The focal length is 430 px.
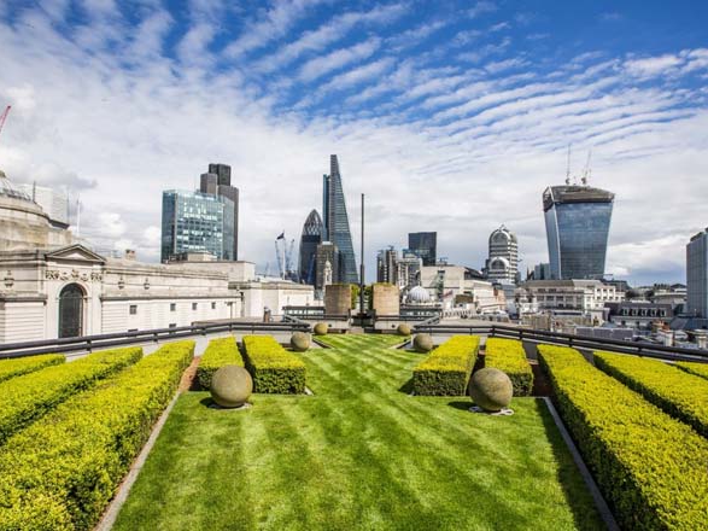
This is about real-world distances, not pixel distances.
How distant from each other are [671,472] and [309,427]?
9039 millimetres

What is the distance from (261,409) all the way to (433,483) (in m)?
7.15

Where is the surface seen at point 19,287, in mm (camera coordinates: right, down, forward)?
(-29909, 2027, 38375)

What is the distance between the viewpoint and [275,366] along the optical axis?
16911 millimetres

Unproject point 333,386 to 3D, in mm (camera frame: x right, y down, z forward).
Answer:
(-856, 5099, 17878)

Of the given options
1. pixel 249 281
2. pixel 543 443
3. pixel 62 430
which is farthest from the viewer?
pixel 249 281

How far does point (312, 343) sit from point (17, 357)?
55.3ft

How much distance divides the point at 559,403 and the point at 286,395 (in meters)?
9.84

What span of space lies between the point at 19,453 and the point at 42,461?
88cm

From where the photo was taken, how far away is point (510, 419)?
13990mm

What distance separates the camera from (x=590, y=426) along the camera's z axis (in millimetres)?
10128

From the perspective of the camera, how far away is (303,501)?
8.95 metres

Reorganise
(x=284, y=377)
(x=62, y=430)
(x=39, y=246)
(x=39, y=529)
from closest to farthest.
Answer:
(x=39, y=529), (x=62, y=430), (x=284, y=377), (x=39, y=246)

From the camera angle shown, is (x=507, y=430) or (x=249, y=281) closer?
(x=507, y=430)

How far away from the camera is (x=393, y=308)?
4019 cm

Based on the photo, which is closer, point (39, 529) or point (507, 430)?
point (39, 529)

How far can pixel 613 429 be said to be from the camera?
963 cm

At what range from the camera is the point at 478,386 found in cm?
1451

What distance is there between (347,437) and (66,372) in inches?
382

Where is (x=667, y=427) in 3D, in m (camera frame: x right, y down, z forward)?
(7.27, 3.77, 9.82)

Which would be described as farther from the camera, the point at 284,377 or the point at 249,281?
the point at 249,281

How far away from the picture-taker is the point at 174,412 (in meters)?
14.5

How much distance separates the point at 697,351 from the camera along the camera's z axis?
17876 millimetres
